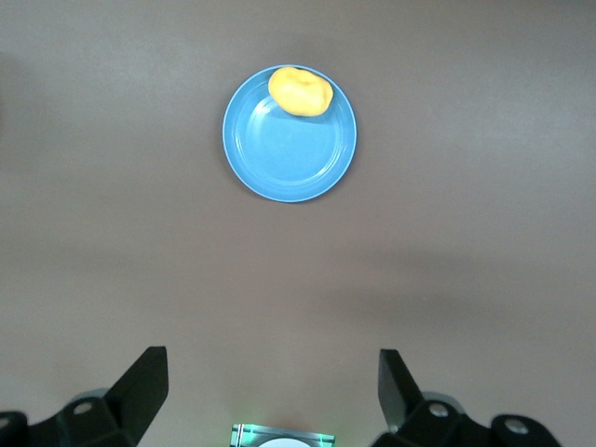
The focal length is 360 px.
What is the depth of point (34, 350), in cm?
63.6
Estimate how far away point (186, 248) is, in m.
0.60
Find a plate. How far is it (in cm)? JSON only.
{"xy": [291, 157], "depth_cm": 56.1}
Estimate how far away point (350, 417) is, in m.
0.67
